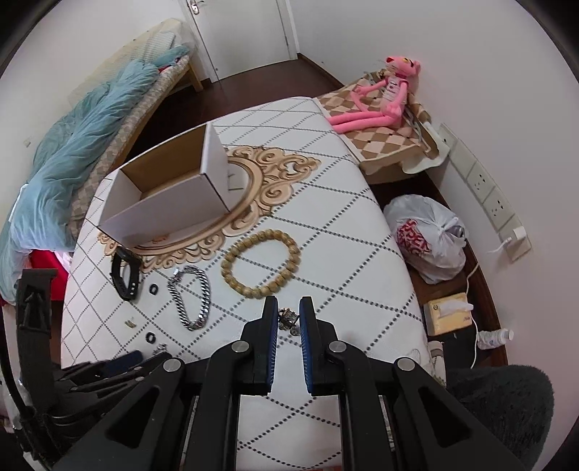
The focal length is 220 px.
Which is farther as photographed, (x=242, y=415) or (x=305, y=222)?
(x=305, y=222)

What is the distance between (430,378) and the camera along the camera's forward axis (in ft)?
0.19

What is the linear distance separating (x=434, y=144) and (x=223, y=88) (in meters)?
1.90

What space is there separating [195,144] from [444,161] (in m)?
0.70

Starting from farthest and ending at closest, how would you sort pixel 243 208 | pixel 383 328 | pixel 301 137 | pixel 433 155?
1. pixel 433 155
2. pixel 301 137
3. pixel 243 208
4. pixel 383 328

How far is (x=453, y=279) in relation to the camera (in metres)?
0.56

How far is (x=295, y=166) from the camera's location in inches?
11.25

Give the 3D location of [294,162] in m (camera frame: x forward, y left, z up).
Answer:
(0.290, -0.009, 0.115)

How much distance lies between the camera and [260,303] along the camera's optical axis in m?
0.21

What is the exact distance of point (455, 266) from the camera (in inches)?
19.73

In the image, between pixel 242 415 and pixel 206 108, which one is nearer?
pixel 242 415

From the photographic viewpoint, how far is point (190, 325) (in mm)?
206

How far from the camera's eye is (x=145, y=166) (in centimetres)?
29.0

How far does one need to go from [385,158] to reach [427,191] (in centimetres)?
25.5

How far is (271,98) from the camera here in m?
1.32

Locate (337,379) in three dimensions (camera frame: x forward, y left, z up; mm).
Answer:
(67, -17, -47)

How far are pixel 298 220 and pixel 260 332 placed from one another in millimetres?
169

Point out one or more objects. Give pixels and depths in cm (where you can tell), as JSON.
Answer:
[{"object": "thin silver necklace", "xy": [288, 319]}, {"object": "cardboard box", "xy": [170, 196], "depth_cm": 21.7}]
